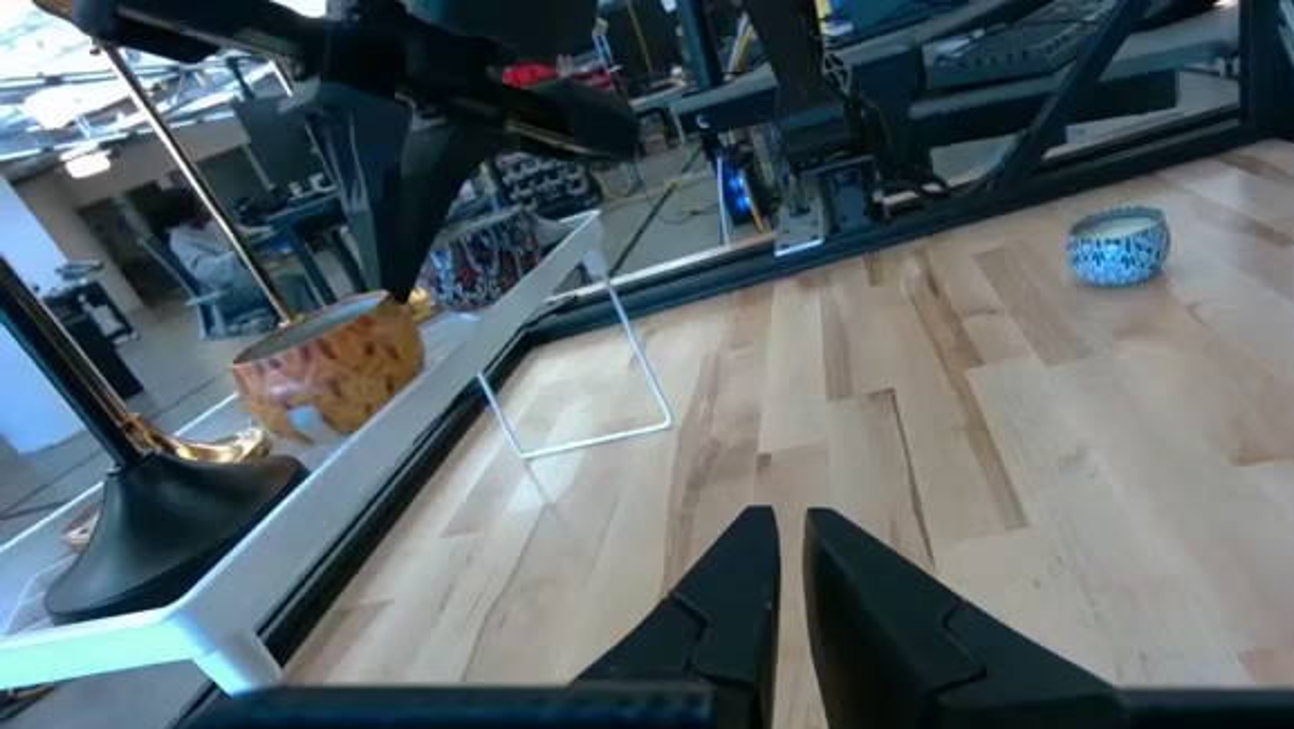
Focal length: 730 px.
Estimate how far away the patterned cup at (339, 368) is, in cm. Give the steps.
Actual size ~ 6.2 cm
Edges: (254, 411), (418, 329)
Size in the image = sqrt((418 - 254)**2 + (411 - 329)**2) = 183 px
Depth = focal length * actual size / size in the image = 730 * 6.2 / 183 = 24.7 cm
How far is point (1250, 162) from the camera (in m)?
0.62
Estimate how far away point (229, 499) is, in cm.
20.2
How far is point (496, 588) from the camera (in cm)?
42.9
